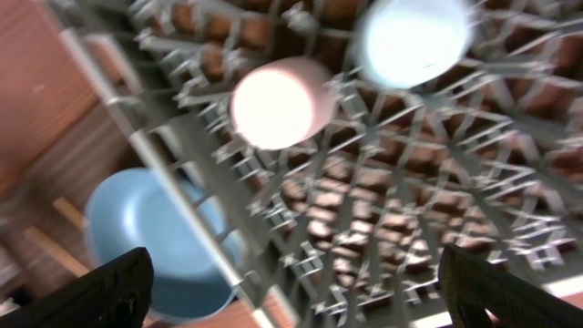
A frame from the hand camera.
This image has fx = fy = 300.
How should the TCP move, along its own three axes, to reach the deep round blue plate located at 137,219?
Left: 0.204 m, down: 0.160 m, forward: 0.252 m.
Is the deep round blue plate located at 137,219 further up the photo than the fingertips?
Yes.
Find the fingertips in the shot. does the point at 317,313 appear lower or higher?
Lower.
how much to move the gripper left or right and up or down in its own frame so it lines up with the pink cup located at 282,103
Left: 0.005 m, up: 0.026 m.
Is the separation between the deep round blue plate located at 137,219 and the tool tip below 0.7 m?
Yes.
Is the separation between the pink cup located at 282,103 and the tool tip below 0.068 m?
No.
